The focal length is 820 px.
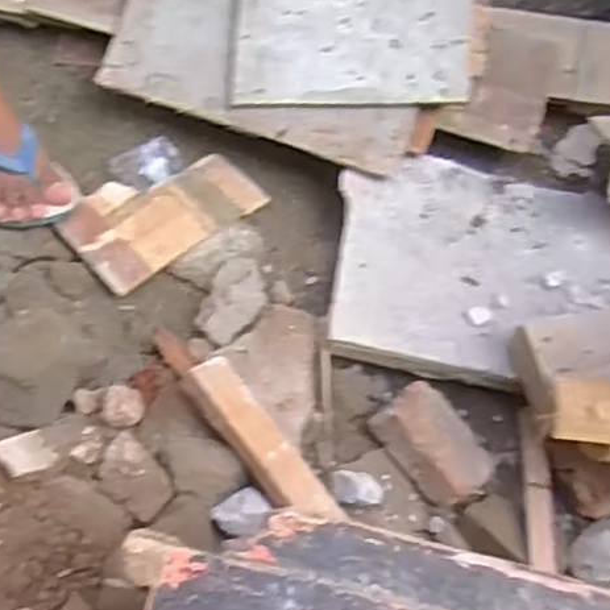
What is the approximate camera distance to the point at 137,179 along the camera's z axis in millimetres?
896

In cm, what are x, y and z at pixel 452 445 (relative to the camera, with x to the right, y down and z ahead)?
(13.1, 12.5, 72.7)

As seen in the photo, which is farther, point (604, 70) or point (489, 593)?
point (604, 70)

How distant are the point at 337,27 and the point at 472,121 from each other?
0.180 m

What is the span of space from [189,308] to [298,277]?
118mm

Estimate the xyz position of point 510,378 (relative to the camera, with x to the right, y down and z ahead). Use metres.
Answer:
(0.186, 0.067, 0.744)

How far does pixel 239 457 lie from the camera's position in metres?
0.681

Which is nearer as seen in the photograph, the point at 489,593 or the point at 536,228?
the point at 489,593

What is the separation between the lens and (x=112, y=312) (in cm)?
81.0

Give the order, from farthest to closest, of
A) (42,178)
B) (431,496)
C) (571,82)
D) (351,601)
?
(571,82), (42,178), (431,496), (351,601)

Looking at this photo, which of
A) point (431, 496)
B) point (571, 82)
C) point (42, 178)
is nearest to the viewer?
point (431, 496)

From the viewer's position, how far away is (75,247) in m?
0.829

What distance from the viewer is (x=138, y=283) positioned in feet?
2.701

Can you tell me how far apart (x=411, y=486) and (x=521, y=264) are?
0.841ft

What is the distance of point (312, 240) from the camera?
34.44 inches

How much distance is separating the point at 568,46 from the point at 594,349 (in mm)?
377

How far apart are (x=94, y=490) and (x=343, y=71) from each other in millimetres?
495

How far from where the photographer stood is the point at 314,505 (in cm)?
66.7

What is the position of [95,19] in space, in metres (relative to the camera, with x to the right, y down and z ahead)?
(-0.247, -0.336, 0.964)

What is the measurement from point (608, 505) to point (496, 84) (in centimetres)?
46.8

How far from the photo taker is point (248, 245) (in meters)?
0.856

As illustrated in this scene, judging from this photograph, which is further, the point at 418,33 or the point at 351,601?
the point at 418,33

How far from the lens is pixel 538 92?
922 mm
